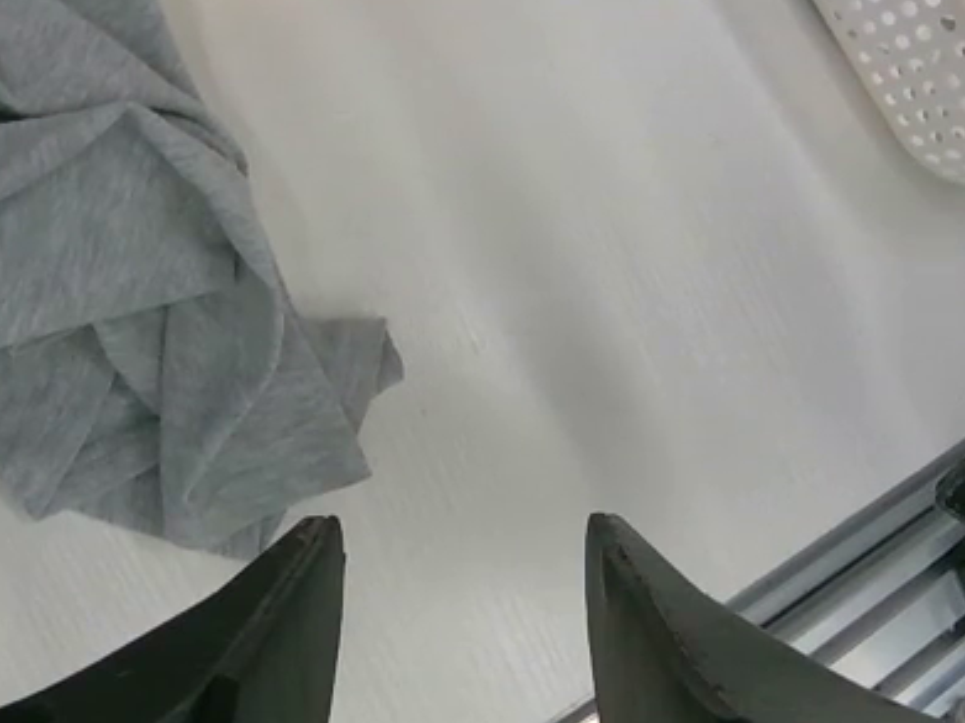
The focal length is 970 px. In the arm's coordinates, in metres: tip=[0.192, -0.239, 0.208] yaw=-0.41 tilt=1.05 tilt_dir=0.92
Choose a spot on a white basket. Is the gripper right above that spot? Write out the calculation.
White basket: pixel (916, 25)
Going straight down, the gripper lands at: (254, 542)
Error right in the image: about 0.251 m
Error up in the image: about 0.206 m
Image right, in the arm's axes = (cos(yaw), sin(yaw)) = (cos(-0.41), sin(-0.41)) = (0.917, -0.399)
Image up, in the arm's axes = (-sin(yaw), cos(yaw)) = (0.399, 0.917)
Move = error right * image right + error up * image up = 0.251 * (0.917, -0.399) + 0.206 * (0.399, 0.917) = (0.312, 0.089) m
Goal = tip + move = (0.192, -0.239) + (0.312, 0.089) = (0.504, -0.150) m
Distance to move = sqrt(0.312^2 + 0.089^2) = 0.324 m
Lined up (within 0.02 m)? 0.324 >= 0.02, so no
